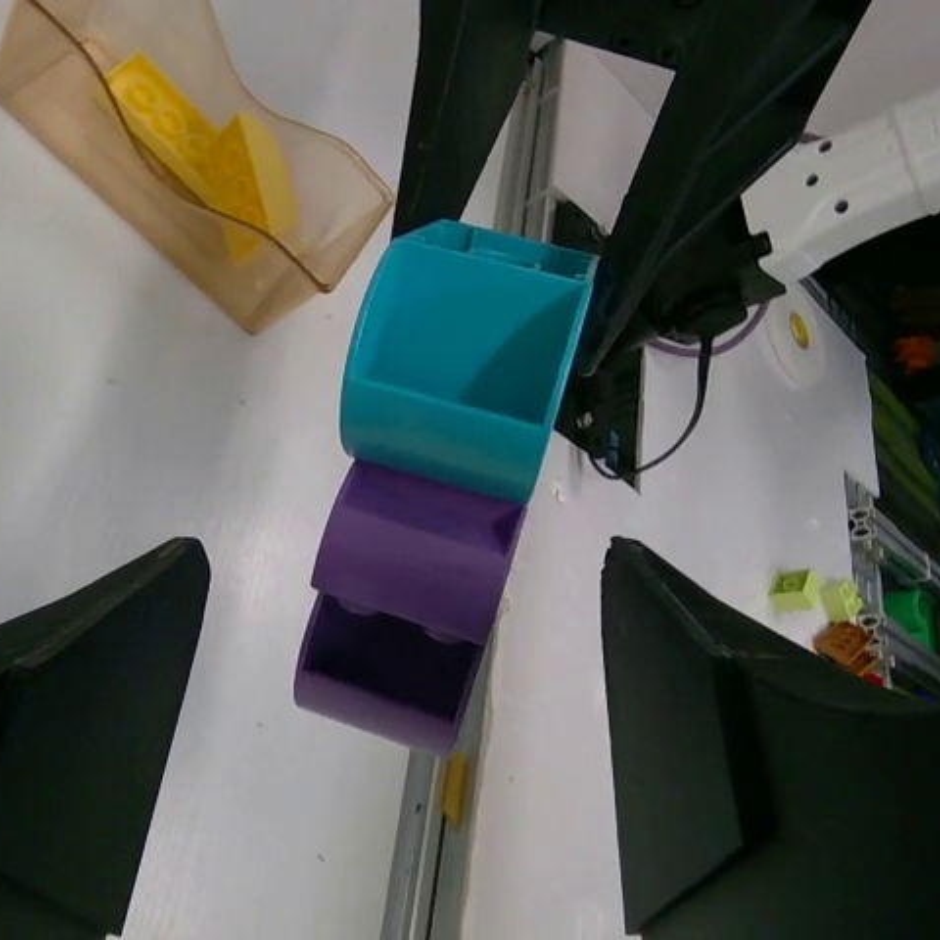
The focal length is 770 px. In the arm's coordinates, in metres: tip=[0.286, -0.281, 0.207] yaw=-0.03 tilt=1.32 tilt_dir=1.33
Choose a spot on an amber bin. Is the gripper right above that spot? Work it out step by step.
Amber bin: at (63, 44)
Where the gripper would land: (378, 562)
Offset right in the picture ~ -0.057 m
Offset up in the picture ~ 0.214 m
Picture right, in the arm's axes = (cos(yaw), sin(yaw)) = (cos(-0.03), sin(-0.03)) = (1.000, -0.030)
Picture up, in the arm's axes = (-sin(yaw), cos(yaw)) = (0.030, 1.000)
Move = offset right * picture right + offset up * picture up = -0.057 * (1.000, -0.030) + 0.214 * (0.030, 1.000) = (-0.051, 0.216) m
New position = tip + move = (0.286, -0.281) + (-0.051, 0.216) = (0.235, -0.065) m
Distance to move = sqrt((-0.051)**2 + 0.216**2) = 0.222 m
Lined up (within 0.02 m)? 0.222 >= 0.02, so no
